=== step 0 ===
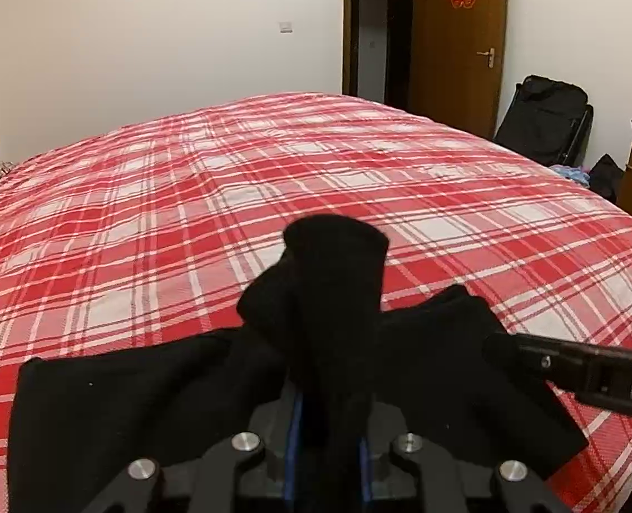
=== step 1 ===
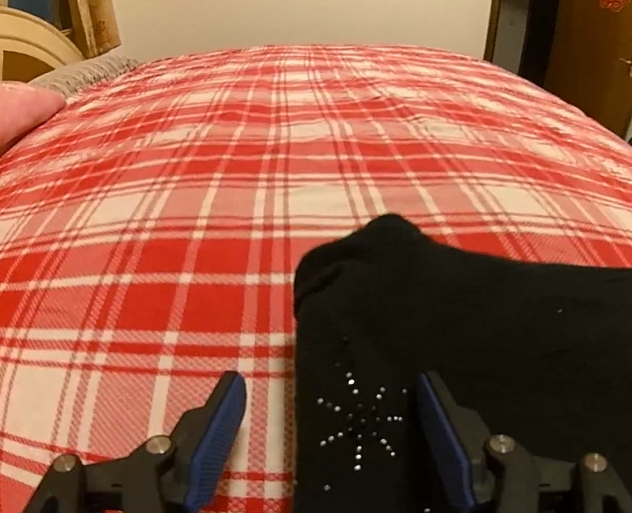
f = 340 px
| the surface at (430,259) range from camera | 14.5 cm |
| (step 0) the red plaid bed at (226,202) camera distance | 42.8 cm |
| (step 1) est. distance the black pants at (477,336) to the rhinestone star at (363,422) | 6.0 cm |
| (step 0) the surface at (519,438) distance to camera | 13.6 cm |
